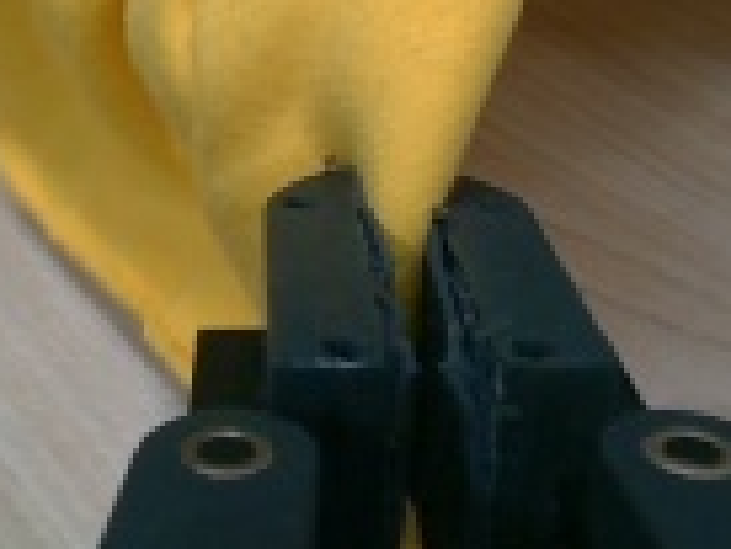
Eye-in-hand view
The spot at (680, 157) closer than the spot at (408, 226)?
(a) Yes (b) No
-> (b) No
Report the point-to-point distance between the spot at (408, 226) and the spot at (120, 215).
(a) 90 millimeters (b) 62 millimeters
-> (a) 90 millimeters
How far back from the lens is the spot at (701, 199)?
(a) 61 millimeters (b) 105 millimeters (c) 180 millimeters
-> (c) 180 millimeters
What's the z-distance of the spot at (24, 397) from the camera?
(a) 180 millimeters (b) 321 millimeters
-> (a) 180 millimeters
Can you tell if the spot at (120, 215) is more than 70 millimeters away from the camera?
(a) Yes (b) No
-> (a) Yes
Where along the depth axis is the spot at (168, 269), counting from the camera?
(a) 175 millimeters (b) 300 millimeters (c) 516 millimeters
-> (a) 175 millimeters
